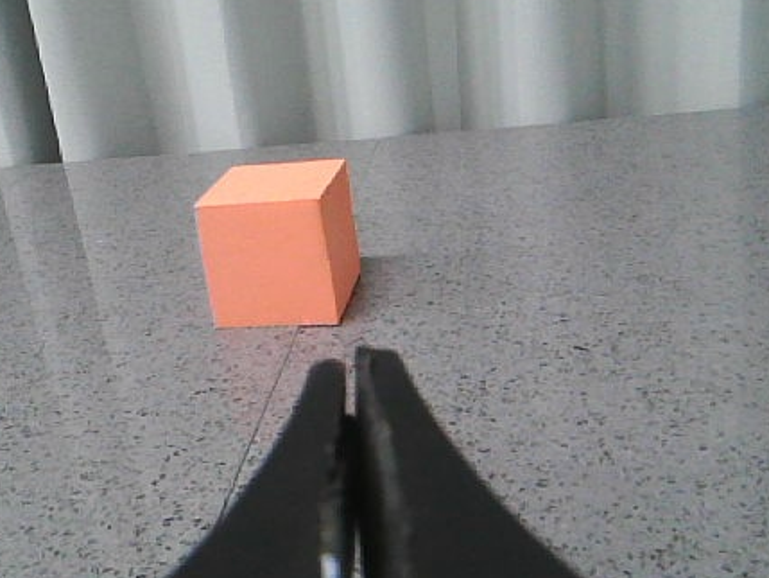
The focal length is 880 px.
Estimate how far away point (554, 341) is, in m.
0.37
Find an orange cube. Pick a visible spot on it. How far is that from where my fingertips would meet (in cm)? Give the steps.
Where the fingertips would meet: at (362, 422), depth: about 11.7 cm
Orange cube: at (276, 219), depth: about 39.7 cm
Ahead = object depth - fingertip depth = 39.7 - 11.7 = 28.0 cm
Right of the fingertips: about -3.2 cm
Down from the fingertips: about -1.4 cm
Straight-line distance = sqrt(ahead^2 + right^2 + down^2) = sqrt(28.0^2 + (-3.2)^2 + (-1.4)^2) = 28.2 cm
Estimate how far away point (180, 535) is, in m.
0.28
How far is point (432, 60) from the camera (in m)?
0.70
